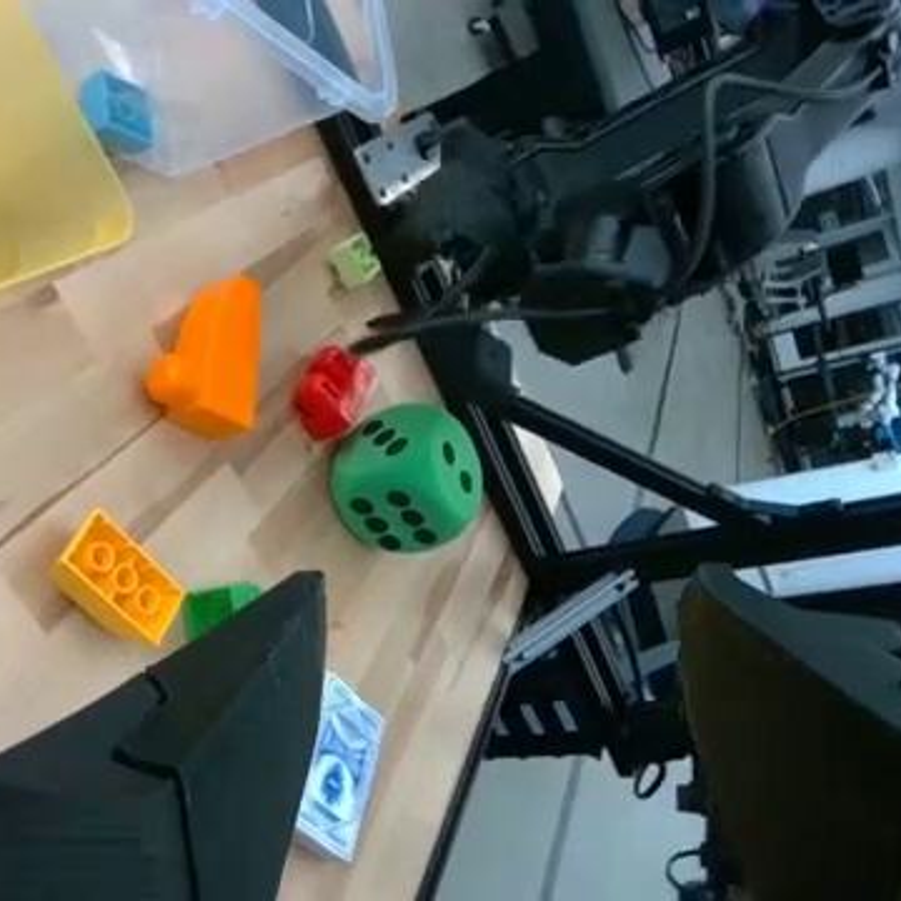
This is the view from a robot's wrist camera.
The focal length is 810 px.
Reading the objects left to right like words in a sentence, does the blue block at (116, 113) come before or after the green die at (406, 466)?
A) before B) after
A
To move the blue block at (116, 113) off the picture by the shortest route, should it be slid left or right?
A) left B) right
A
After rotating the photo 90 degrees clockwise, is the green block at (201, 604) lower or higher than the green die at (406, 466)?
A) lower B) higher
B
